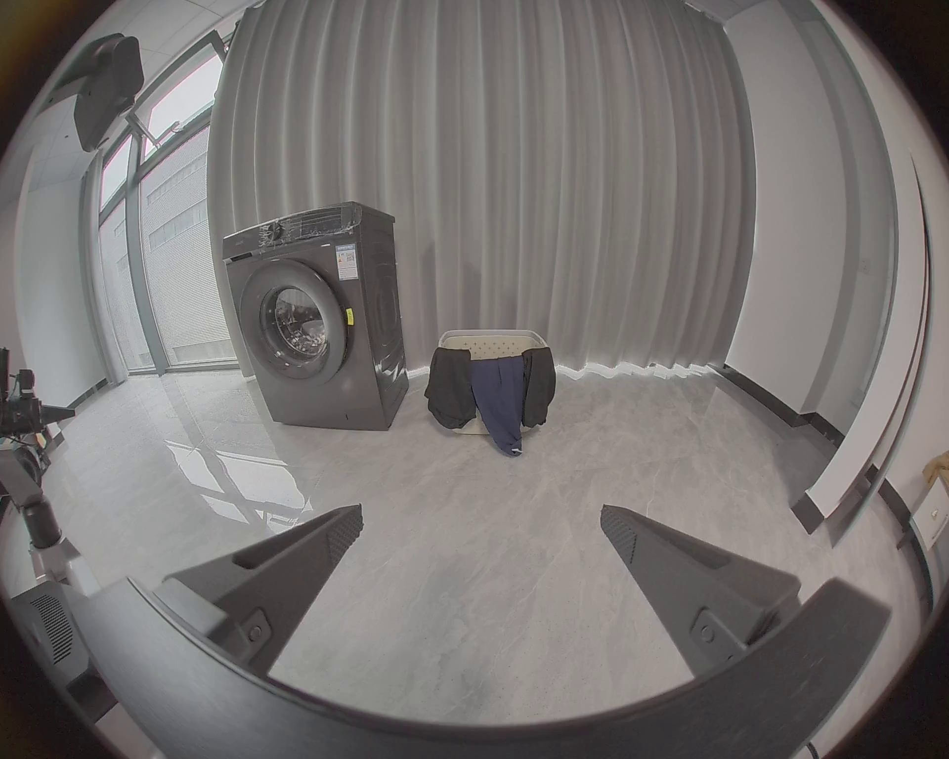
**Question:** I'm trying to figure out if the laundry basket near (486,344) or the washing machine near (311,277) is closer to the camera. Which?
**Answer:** the washing machine

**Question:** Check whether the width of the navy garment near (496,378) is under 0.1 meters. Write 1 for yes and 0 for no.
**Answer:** 0

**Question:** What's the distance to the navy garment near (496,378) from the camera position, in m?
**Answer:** approx. 0.842 meters

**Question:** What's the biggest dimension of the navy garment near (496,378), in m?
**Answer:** approx. 0.305 meters

